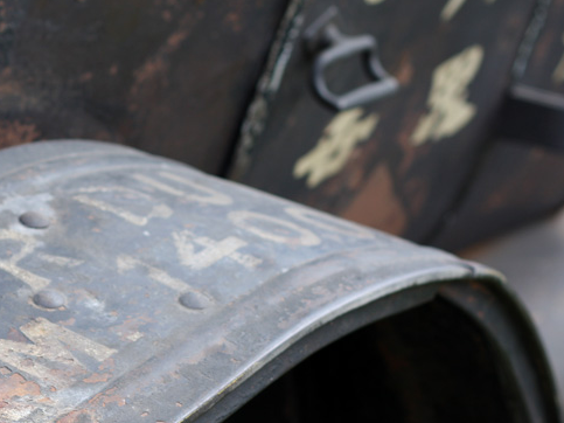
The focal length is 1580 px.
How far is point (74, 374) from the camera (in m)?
0.87
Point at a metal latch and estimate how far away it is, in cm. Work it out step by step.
Location: (345, 49)
Edges: (311, 23), (376, 101)
Span in pixels = sqrt((376 - 311)^2 + (101 - 23)^2) = 102 px
Actual span: about 8.0 cm
Depth = focal length * actual span / span in pixels = 1580 * 8.0 / 102 = 123.9 cm
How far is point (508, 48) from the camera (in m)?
1.53
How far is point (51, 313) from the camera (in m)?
0.91
